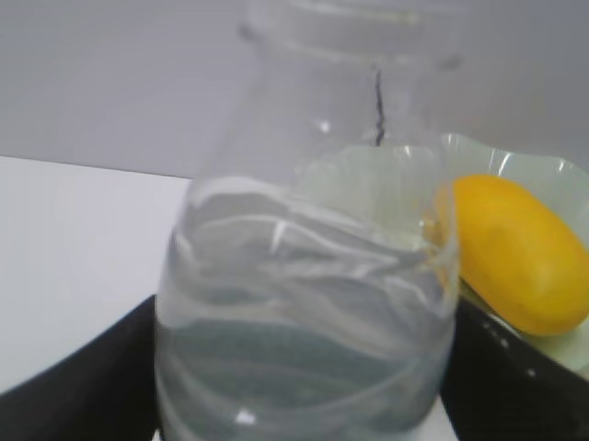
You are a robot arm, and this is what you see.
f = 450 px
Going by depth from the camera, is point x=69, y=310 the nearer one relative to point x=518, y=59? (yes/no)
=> Yes.
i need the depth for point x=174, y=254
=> The distance from the camera to point x=174, y=254 is 25.9cm.
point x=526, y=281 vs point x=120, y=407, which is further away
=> Of point x=526, y=281 and point x=120, y=407, the one with the larger depth is point x=526, y=281.
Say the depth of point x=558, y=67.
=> Looking through the camera, point x=558, y=67 is about 29.1cm away.
